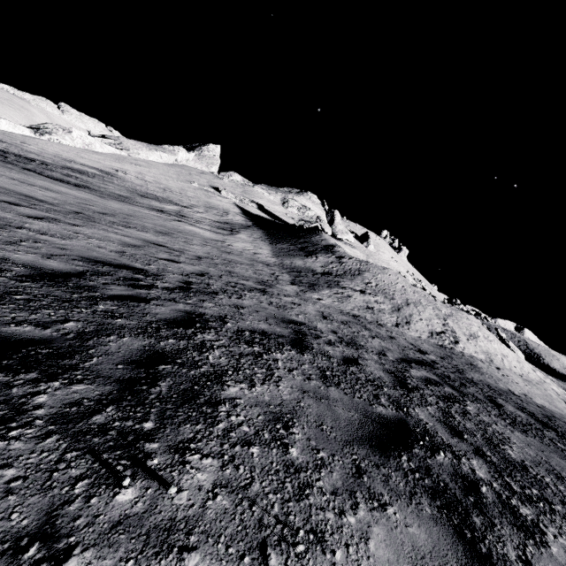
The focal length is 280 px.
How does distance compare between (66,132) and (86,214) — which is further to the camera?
(66,132)

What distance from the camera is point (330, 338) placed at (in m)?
7.01

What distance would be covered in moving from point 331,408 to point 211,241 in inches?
521

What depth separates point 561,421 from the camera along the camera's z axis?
25.1ft

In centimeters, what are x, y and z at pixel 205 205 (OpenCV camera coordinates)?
(-794, -794, 2905)

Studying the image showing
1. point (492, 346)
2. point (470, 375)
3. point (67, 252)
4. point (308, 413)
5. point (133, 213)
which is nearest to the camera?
point (308, 413)

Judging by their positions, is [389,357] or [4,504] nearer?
[4,504]

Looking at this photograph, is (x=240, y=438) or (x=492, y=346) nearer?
(x=240, y=438)

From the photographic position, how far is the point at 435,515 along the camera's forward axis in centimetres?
216

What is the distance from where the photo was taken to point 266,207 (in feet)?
140

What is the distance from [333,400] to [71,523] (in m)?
2.78

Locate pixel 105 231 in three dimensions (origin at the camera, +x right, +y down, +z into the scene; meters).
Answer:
(-5.38, -1.57, 8.59)

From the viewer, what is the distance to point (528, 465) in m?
3.78

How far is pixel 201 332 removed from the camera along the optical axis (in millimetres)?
4039

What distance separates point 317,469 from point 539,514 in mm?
2404

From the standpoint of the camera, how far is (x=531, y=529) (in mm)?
2430

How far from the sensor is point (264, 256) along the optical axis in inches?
685

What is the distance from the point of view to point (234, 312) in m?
5.84

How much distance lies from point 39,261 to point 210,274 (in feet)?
14.7

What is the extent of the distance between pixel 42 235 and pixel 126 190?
1716 cm

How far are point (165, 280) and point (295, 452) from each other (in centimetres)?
504

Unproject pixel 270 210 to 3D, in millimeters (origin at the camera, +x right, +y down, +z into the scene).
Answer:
(-1896, -10657, 41844)

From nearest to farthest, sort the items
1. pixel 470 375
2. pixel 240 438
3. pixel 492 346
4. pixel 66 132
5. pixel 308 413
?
pixel 240 438 → pixel 308 413 → pixel 470 375 → pixel 492 346 → pixel 66 132
